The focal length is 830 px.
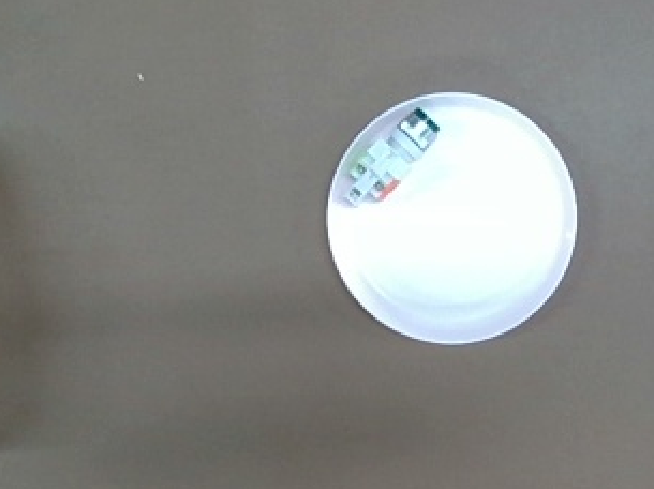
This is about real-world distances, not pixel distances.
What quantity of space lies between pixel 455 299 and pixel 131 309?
0.26m

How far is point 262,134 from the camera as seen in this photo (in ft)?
2.13

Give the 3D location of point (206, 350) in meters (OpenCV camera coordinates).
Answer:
(-0.093, 0.085, 0.668)

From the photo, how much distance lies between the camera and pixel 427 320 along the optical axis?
630mm

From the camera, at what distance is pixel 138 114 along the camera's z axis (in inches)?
26.18

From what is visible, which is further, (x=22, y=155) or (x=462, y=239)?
(x=22, y=155)

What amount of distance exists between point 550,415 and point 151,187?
1.163 feet

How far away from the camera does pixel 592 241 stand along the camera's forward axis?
60.9 cm

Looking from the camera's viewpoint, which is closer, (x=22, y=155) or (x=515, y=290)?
(x=515, y=290)

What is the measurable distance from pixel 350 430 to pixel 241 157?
22.7 centimetres

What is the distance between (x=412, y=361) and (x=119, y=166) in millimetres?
270

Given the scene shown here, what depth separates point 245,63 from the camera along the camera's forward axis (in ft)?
2.13

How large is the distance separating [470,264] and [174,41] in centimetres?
27.6

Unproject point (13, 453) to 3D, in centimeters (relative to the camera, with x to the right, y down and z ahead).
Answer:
(-25.4, 17.3, 70.3)

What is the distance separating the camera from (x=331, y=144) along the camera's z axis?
2.102ft

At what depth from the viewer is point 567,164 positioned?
2.003 feet

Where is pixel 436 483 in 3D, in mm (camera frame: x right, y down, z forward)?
(87, 191, 643)

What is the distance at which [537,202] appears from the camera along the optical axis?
2.003 feet

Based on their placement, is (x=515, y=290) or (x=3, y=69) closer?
(x=515, y=290)

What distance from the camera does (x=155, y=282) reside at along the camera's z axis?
0.67 meters

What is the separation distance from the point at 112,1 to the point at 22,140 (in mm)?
127
